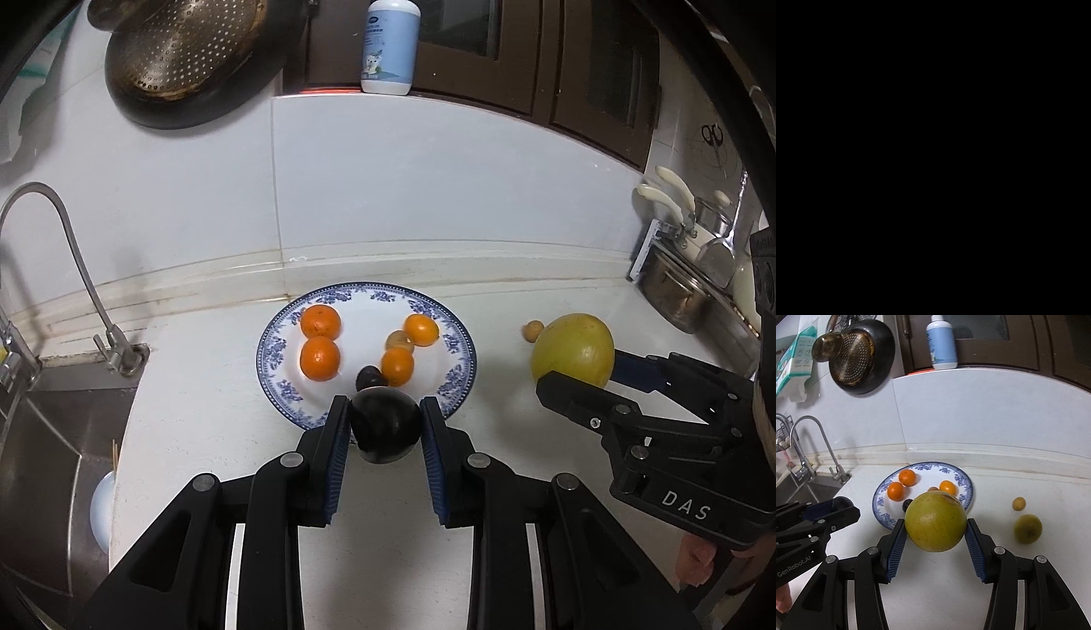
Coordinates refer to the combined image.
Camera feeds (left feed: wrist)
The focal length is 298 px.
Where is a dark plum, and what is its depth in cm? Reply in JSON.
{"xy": [384, 426], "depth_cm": 9.9}
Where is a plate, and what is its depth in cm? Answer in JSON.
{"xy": [456, 333], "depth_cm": 31.3}
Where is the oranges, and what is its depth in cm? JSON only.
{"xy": [319, 357], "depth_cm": 24.8}
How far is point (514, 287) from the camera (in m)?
0.420
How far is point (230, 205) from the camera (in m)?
0.281
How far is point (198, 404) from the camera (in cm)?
23.3
